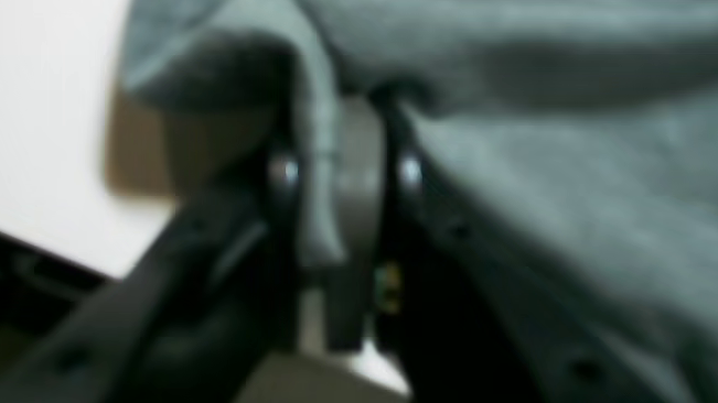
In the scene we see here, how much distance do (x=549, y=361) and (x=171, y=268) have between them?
4.7cm

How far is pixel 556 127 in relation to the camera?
0.429 feet

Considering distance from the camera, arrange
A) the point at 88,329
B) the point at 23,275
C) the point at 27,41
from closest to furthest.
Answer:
the point at 88,329 → the point at 27,41 → the point at 23,275

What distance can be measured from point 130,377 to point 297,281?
43 millimetres

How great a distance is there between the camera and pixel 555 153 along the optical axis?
0.13 m

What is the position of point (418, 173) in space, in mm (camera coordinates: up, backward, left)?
(5, -99, -10)

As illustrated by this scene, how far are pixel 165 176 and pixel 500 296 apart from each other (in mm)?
66

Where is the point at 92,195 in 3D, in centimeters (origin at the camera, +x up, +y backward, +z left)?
(0.1, -10.9, 5.0)

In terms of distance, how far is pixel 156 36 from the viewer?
0.11m

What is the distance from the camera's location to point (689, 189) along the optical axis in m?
0.14

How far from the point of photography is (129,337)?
0.214 ft

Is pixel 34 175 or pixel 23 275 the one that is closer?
pixel 34 175

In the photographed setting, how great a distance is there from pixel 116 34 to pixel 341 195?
0.05 metres

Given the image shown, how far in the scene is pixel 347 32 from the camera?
113 mm

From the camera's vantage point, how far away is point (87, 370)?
2.40 inches

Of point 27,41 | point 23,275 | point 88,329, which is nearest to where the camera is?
point 88,329

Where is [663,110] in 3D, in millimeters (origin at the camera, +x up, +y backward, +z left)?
(20, -135, -67)

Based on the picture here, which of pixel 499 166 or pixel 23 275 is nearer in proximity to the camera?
pixel 499 166

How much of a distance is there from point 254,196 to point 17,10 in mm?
60

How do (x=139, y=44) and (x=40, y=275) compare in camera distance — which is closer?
(x=139, y=44)

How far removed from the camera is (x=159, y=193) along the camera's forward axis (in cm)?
11.0

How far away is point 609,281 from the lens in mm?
130
